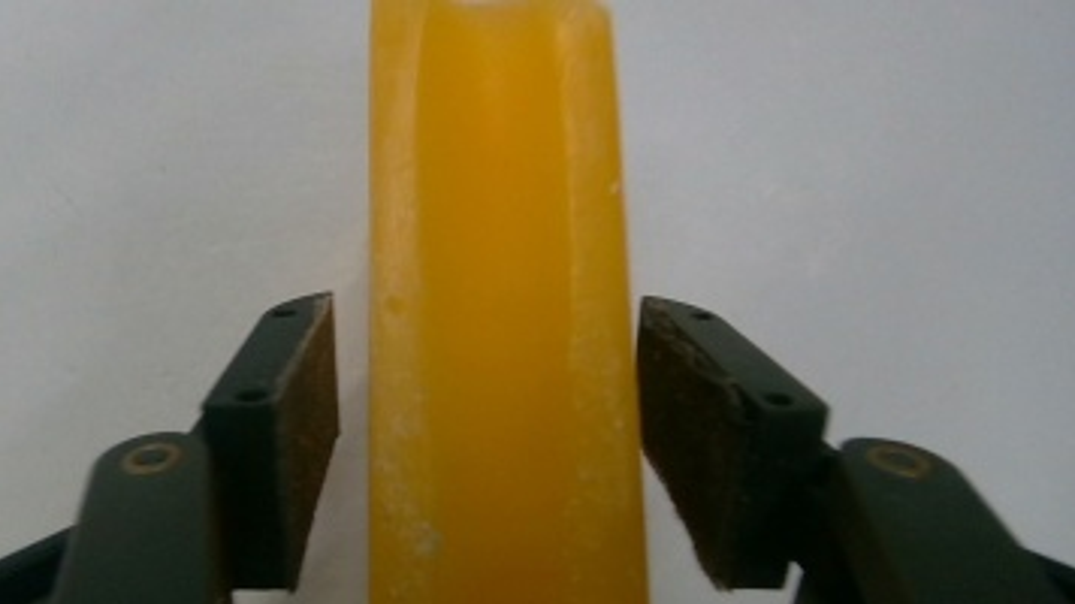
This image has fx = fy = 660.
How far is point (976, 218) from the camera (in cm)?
15.7
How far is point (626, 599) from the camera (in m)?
0.067
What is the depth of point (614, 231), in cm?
7.4
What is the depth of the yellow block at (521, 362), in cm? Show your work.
Physical size ≈ 2.8 cm
Edges: (372, 362), (629, 362)
Size in the image = 629 - 372 = 257 px
Distance = focal length · physical size / size in the image = 660 · 2.8 / 257 = 7.2 cm
